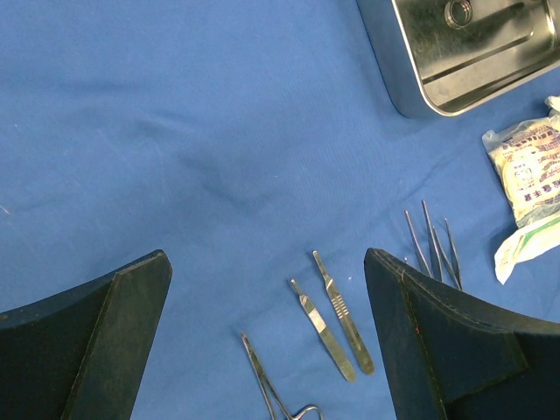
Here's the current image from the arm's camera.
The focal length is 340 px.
- Distance, the surface at column 158, row 24 to the surface at column 81, row 372? Reply in plain English.
- About 8.9 inches apart.
- Work out how far the surface at column 169, row 135 is from the camera's viewpoint. Reply in plain English.
- I'd say 9.3 inches.
- Report the depth value at the surface at column 81, row 372. Reply in plain English.
- 3.3 inches from the camera.
- Nearer to camera: the surface at column 158, row 24, or the surface at column 317, row 74? Reply in plain English.
- The surface at column 158, row 24 is nearer.
- Between the surface at column 169, row 135 and the surface at column 300, row 302, what's the distance? Reply in plain English.
- Close to 6.3 inches.
- Tell me the distance between the camera and the surface at column 159, row 374. Reply in plain English.
- Maybe 9.6 inches.
